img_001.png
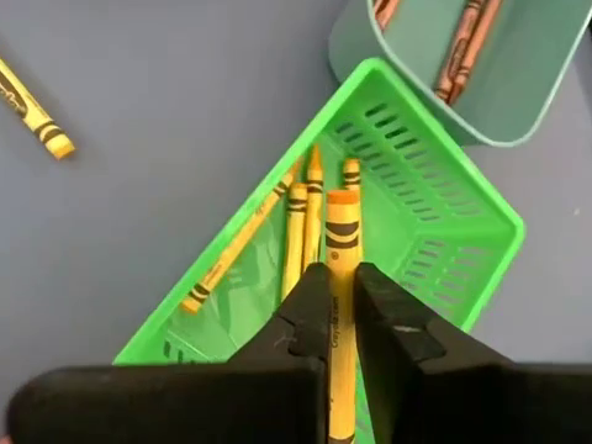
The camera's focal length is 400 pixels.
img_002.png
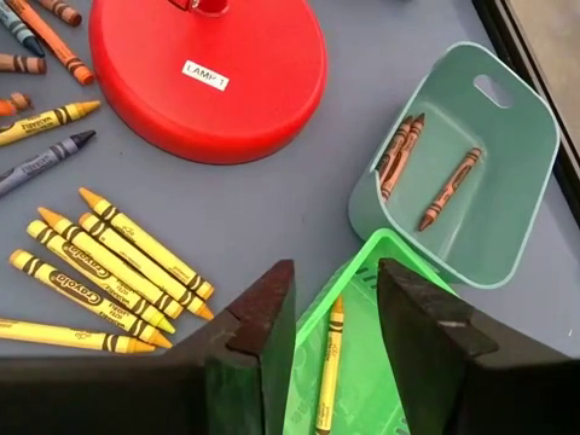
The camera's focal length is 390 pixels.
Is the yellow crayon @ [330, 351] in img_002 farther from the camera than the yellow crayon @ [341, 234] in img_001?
yes
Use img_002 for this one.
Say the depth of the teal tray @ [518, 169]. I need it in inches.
approximately 11.2 in
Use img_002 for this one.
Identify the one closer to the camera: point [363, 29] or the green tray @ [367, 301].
the green tray @ [367, 301]
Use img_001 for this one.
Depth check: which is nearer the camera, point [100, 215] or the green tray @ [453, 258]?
point [100, 215]
